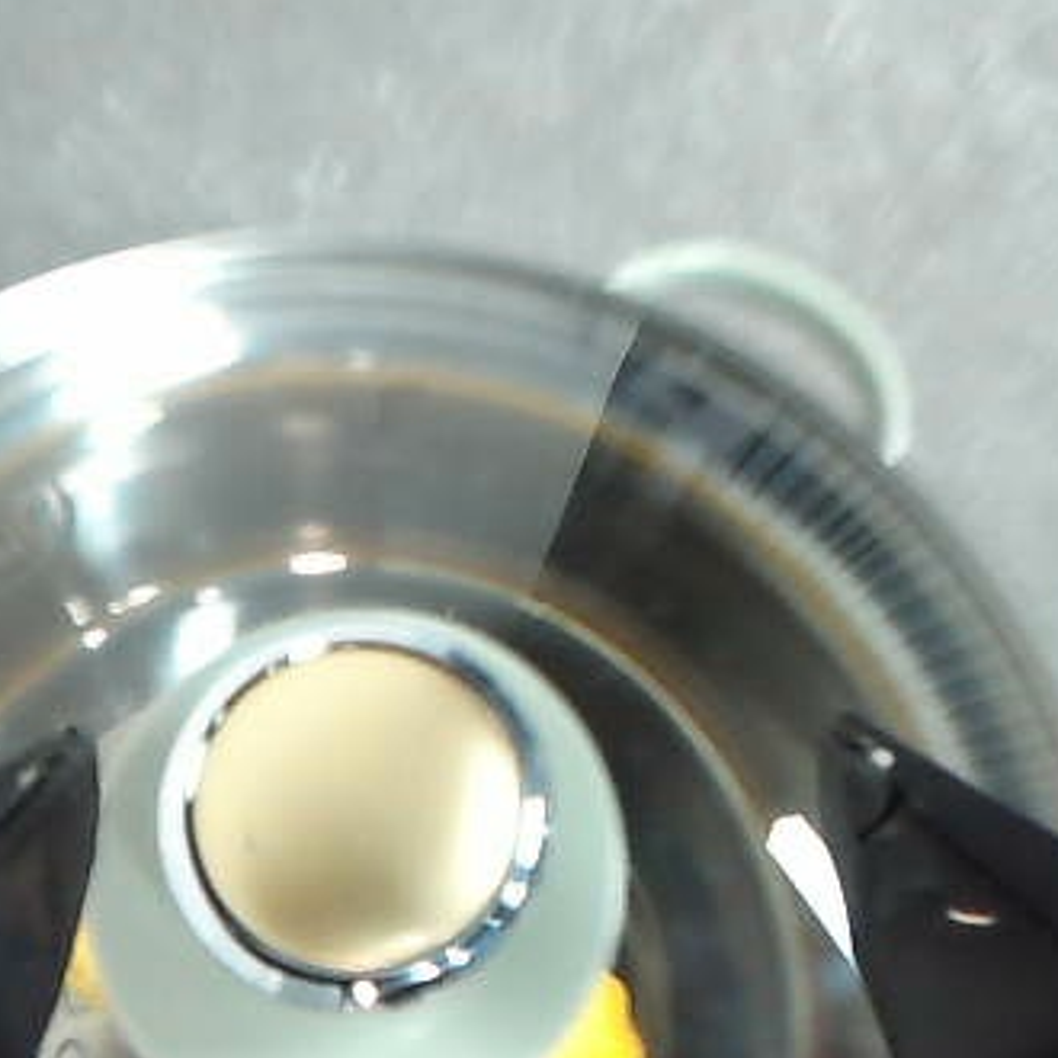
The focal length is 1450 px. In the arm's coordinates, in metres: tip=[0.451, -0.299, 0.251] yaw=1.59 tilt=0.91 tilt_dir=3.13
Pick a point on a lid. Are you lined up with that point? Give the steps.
Lid: at (360, 716)
Going straight down, the gripper lands at: (448, 900)
Offset right in the picture ≈ -0.011 m
Offset up in the picture ≈ 0.021 m
Picture right, in the arm's axes = (cos(yaw), sin(yaw)) = (cos(1.59), sin(1.59)) = (-0.019, 1.000)
Picture up, in the arm's axes = (-sin(yaw), cos(yaw)) = (-1.000, -0.019)
Move = offset right * picture right + offset up * picture up = -0.011 * (-0.019, 1.000) + 0.021 * (-1.000, -0.019) = (-0.021, -0.011) m
Target = tip + move = (0.451, -0.299) + (-0.021, -0.011) = (0.430, -0.310) m
Distance to move = sqrt((-0.021)^2 + (-0.011)^2) = 0.024 m
Lined up (within 0.02 m)? 0.024 >= 0.02, so no
